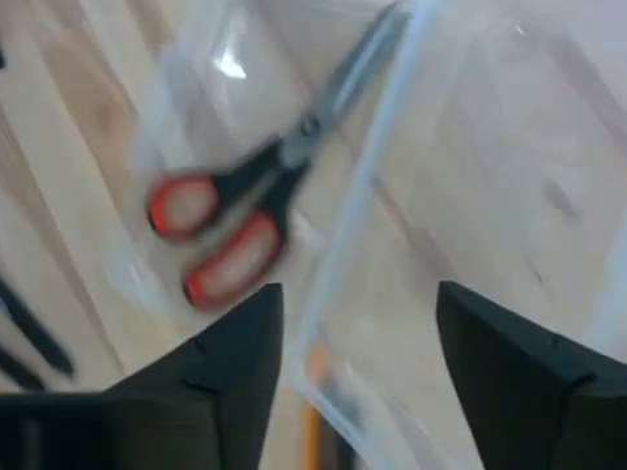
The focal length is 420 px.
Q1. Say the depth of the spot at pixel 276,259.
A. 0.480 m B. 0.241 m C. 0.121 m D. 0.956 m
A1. B

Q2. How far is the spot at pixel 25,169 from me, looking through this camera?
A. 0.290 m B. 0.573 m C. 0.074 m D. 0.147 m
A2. A

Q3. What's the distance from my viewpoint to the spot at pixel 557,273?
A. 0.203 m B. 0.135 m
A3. A

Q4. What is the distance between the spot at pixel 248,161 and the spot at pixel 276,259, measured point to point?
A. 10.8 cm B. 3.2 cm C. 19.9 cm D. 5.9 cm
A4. D

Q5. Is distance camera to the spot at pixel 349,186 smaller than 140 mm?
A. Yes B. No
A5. B

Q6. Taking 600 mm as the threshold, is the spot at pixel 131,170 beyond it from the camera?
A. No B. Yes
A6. A

